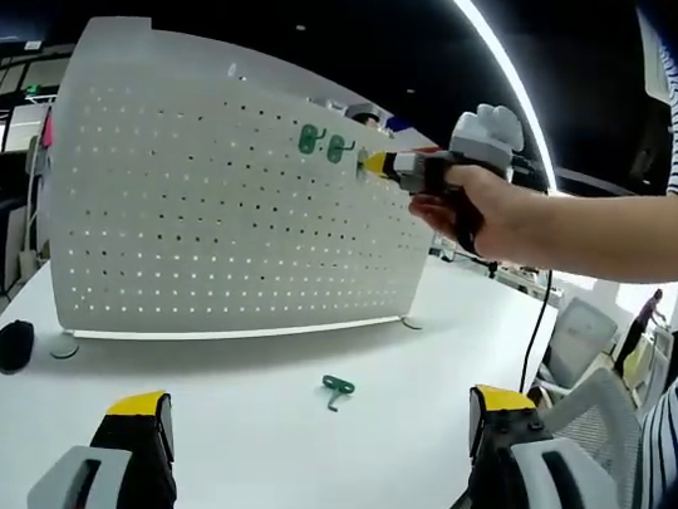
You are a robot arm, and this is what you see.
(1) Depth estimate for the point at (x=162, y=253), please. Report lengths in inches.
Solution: about 11.3 in
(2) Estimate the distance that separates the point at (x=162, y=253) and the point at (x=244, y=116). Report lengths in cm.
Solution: about 20.6 cm
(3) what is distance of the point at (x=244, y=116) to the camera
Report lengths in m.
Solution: about 0.296 m
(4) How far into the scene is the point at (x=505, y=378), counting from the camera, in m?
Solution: about 0.425 m
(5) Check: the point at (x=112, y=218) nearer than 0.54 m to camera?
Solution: yes
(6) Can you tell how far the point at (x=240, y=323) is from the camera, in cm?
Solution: about 38.3 cm
